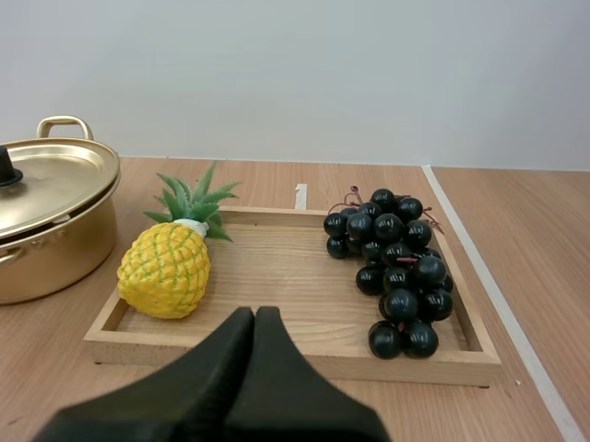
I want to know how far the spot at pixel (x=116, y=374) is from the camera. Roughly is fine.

About 0.23 m

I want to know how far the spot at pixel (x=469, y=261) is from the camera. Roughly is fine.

About 0.33 m

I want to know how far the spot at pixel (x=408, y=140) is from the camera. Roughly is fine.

About 0.46 m

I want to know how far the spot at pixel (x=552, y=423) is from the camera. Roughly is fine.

About 0.21 m

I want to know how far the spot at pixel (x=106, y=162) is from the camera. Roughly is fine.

About 0.31 m

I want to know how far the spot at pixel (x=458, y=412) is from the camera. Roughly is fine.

About 0.21 m

